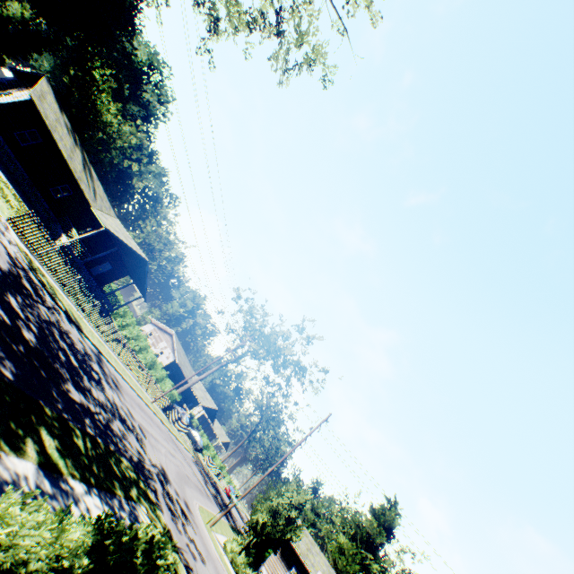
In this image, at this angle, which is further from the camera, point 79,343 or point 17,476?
point 79,343

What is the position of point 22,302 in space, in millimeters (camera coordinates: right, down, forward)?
(-9584, 570, 10414)

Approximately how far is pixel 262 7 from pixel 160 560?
27.2m

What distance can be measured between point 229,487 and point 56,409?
6283cm

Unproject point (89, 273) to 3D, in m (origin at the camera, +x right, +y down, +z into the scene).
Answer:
(-20.34, -1.34, 29.52)

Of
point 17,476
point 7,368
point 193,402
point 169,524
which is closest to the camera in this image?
point 17,476

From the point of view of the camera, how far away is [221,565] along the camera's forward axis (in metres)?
17.0

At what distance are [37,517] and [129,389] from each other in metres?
19.8

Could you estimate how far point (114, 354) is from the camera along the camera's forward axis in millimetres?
22812

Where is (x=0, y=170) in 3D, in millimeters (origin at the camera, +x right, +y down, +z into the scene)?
(-21576, -8745, 21609)

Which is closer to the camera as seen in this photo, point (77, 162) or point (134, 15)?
point (77, 162)

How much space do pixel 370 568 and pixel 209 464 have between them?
30.0 meters

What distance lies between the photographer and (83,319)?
19.0m

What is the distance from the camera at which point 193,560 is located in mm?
12391

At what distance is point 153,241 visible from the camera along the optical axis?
256 ft

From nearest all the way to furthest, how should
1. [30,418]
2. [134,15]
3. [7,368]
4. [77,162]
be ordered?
[30,418] → [7,368] → [77,162] → [134,15]

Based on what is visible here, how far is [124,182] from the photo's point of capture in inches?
2844

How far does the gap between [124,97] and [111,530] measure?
8454cm

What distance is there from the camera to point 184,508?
16078 millimetres

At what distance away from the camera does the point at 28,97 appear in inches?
938

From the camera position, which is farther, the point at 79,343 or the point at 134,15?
the point at 134,15

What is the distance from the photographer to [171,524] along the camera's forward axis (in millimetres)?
12352

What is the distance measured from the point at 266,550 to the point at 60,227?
36.5 meters
